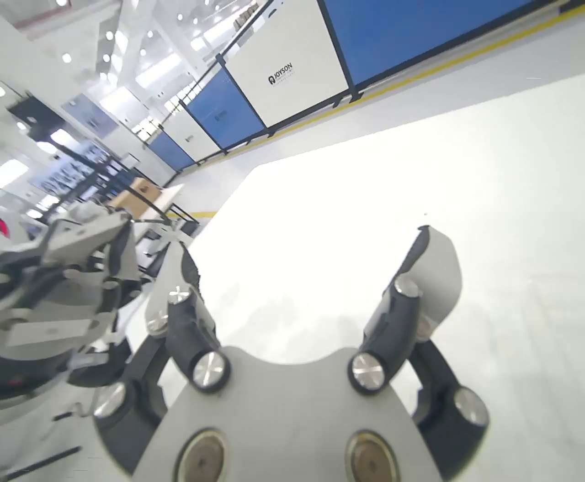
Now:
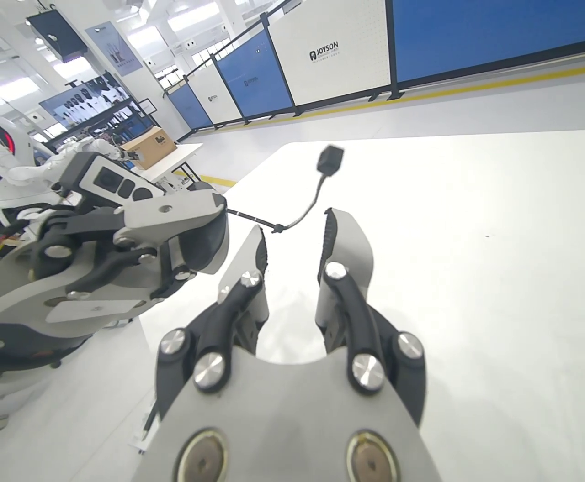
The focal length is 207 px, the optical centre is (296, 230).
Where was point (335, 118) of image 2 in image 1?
[306, 130]
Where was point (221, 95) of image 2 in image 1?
[197, 134]
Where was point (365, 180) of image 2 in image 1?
[323, 184]
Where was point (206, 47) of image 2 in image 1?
[175, 93]
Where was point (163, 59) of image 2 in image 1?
[138, 114]
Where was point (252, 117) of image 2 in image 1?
[229, 147]
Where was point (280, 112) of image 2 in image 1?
[254, 136]
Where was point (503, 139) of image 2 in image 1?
[431, 120]
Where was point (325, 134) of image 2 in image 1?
[299, 147]
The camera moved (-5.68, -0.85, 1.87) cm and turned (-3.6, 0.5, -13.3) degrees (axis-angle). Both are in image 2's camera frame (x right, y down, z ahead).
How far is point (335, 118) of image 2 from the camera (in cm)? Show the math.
In image 1: (306, 130)
Lens distortion: small
Corrected for the turn = (306, 130) rotated by (3.6, -0.5, 13.3) degrees = (329, 119)
Disparity in x = 329 − 335 = -6 px, too small to triangulate
Depth ≈ 231.2 cm
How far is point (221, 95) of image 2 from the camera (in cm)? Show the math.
In image 1: (197, 134)
Lens distortion: small
Corrected for the turn = (197, 134) rotated by (3.6, -0.5, 13.3) degrees = (219, 96)
Disparity in x = 219 − 221 = -2 px, too small to triangulate
Depth ≈ 362.3 cm
